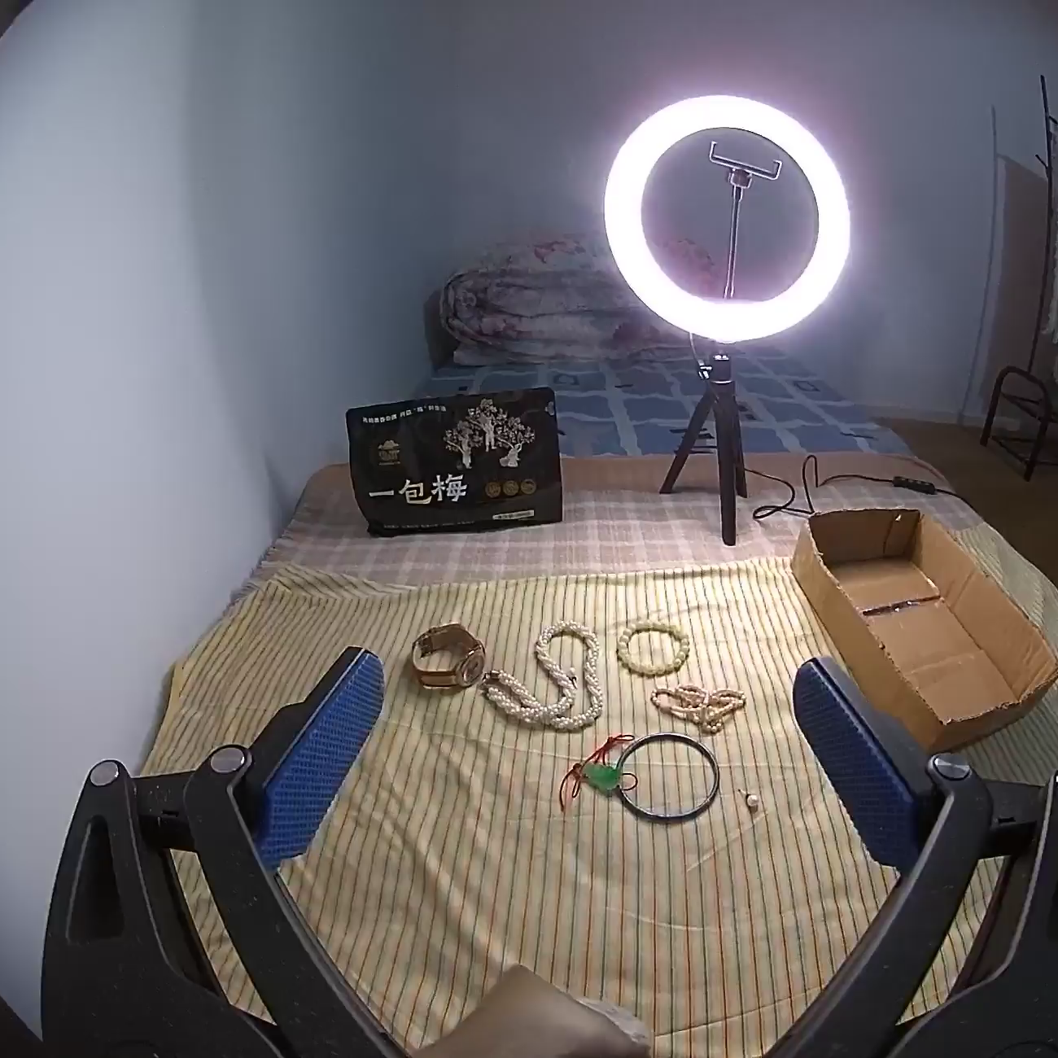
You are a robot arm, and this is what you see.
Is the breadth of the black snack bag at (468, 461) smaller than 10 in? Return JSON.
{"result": true}

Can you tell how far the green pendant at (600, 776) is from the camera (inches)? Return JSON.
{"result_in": 11.8}

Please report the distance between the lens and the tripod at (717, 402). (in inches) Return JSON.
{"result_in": 20.4}

